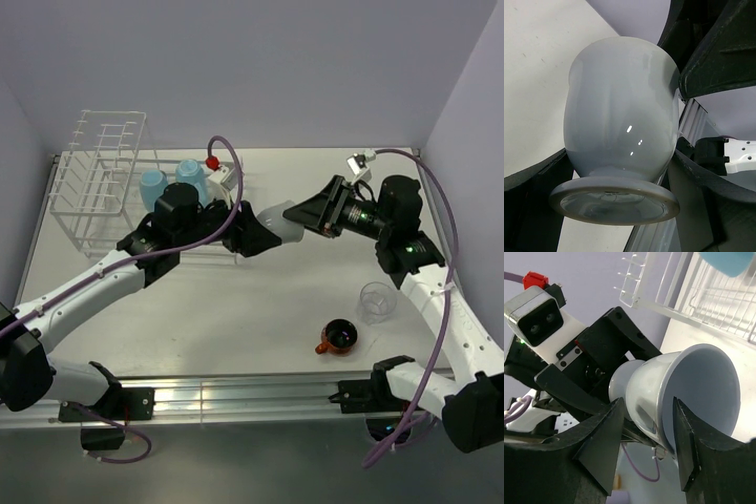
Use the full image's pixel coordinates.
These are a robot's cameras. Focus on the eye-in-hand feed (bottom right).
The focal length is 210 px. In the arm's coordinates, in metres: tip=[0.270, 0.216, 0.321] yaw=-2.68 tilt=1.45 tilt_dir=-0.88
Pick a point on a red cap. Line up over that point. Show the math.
Red cap: pixel (534, 280)
Spot straight below the gripper: (721, 414)
Gap right in the image ≈ -0.038 m
Gap up in the image ≈ 0.110 m
Image right, in the arm's axes = (cos(yaw), sin(yaw)) = (cos(-2.68), sin(-2.68)) = (-0.895, -0.445)
Image up, in the arm's axes = (-sin(yaw), cos(yaw)) = (0.445, -0.895)
Move = gap right × image right + gap up × image up = -0.038 × (-0.895, -0.445) + 0.110 × (0.445, -0.895) = (0.083, -0.082) m
Goal = tip + move = (0.270, 0.216) + (0.083, -0.082) = (0.353, 0.134) m
Length of the move = √(0.083² + (-0.082)²) = 0.117 m
Already lined up (within 0.02 m)? 0.117 ≥ 0.02, so no
